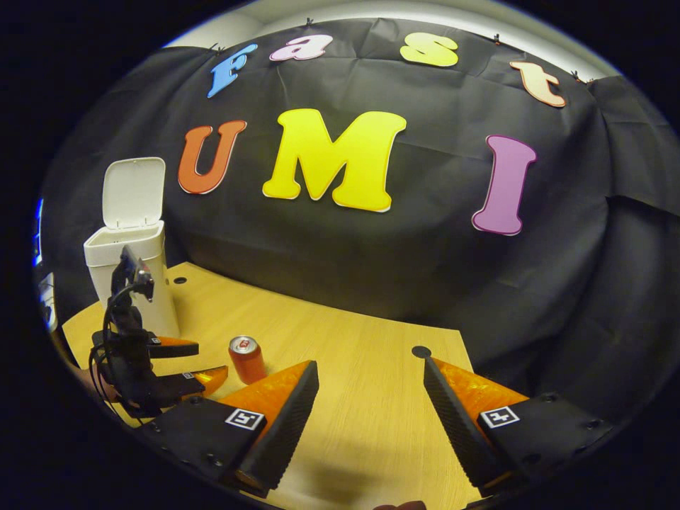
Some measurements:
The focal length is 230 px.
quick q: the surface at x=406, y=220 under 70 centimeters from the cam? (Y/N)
Y
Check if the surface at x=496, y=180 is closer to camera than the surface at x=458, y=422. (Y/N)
N
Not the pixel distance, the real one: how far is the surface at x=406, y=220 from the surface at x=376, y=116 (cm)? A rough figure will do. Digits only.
32
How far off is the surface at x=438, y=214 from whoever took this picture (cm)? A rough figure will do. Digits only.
49
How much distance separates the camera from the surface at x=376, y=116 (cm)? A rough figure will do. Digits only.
46
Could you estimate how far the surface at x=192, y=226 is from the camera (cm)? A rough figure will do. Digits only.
68
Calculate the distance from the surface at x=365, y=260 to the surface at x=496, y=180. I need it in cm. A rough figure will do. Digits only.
41
